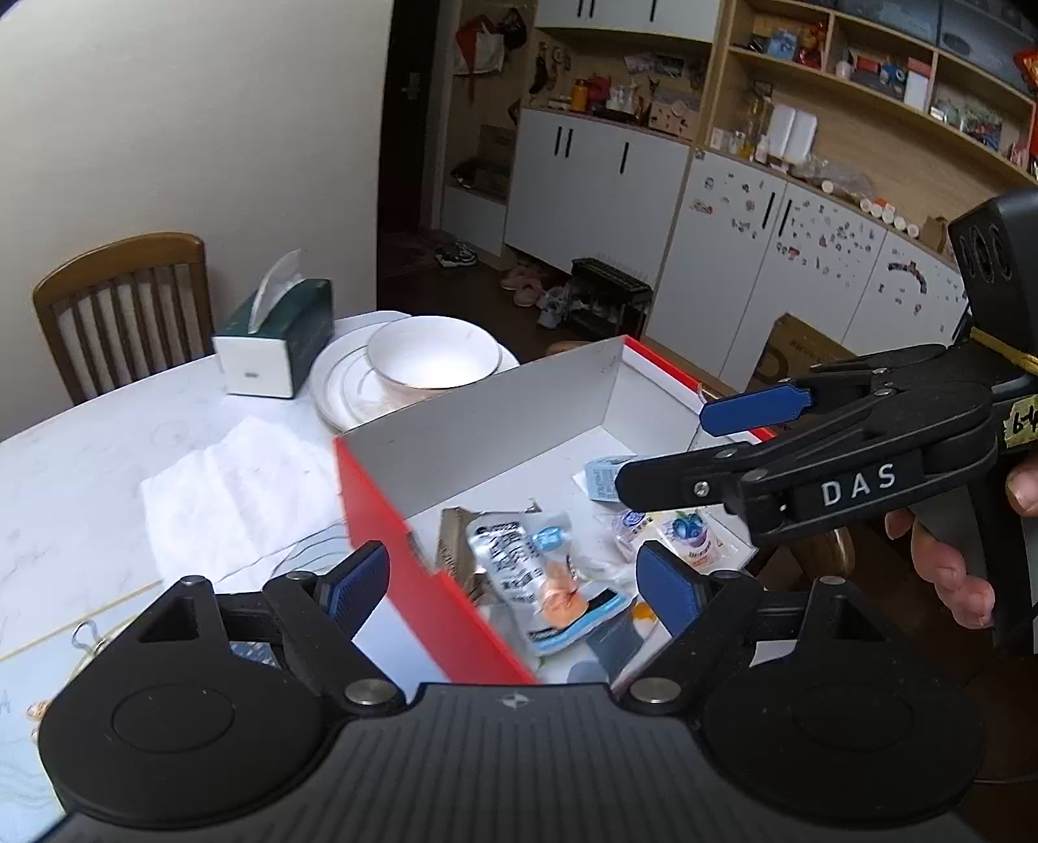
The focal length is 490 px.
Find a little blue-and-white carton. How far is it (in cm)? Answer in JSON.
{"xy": [601, 477], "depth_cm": 40.2}
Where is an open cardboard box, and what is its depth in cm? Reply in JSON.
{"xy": [416, 571], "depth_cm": 25.1}
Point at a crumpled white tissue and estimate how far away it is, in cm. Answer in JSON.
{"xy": [221, 493], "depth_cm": 35.9}
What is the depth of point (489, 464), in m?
0.412
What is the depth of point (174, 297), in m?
0.885
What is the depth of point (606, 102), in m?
2.051
